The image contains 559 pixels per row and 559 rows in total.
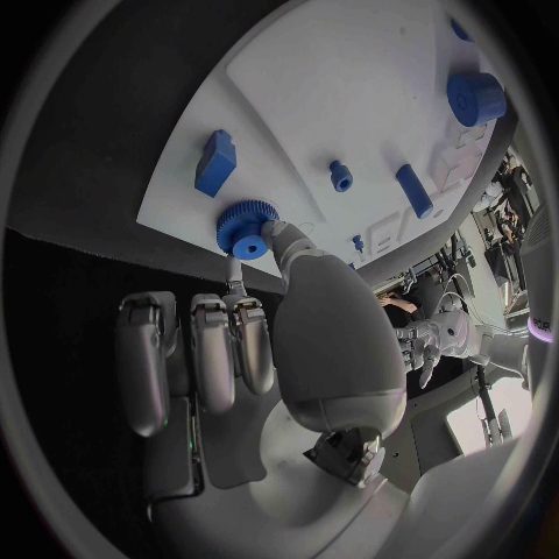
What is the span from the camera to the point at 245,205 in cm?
11.3

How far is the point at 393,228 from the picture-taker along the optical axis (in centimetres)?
19.8

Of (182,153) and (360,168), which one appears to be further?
(360,168)

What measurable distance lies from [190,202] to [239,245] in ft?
0.158

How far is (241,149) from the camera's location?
0.267 feet

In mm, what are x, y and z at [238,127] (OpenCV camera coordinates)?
(-21, -67, 70)

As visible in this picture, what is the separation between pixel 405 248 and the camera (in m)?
0.338

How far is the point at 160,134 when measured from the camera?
0.060m

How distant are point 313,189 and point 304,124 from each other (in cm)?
4.4

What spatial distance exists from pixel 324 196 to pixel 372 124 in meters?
0.056

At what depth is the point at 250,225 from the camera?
12.2 centimetres

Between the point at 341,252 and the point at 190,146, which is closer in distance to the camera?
the point at 190,146

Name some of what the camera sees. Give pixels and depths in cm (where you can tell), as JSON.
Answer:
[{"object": "gear", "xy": [245, 227], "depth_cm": 12.2}, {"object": "blue block", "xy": [214, 161], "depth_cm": 5.9}, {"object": "board", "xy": [338, 82]}]

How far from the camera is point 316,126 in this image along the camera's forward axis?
0.066 m

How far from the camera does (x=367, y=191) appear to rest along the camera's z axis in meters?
0.115

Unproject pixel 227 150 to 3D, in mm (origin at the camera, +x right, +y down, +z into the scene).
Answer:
(-23, -49, 63)

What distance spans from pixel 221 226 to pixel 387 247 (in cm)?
29.4

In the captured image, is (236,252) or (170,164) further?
(236,252)
